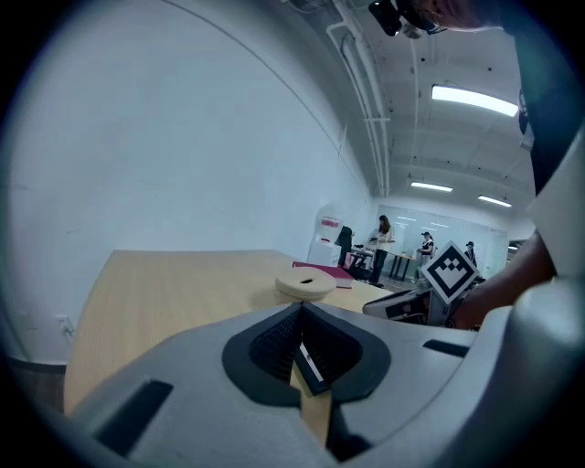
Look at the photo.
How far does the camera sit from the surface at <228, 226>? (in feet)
Roughly 2.6ft.
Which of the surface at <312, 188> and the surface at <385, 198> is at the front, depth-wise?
The surface at <312, 188> is closer.
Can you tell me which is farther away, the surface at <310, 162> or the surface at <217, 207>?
The surface at <310, 162> lies farther out.
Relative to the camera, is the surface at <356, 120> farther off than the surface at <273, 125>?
Yes
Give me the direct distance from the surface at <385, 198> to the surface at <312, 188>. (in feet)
Approximately 14.9ft.
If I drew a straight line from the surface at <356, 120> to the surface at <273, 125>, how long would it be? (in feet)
Roughly 8.1ft.
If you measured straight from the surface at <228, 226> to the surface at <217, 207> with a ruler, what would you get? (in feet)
About 0.4ft, straight-line.
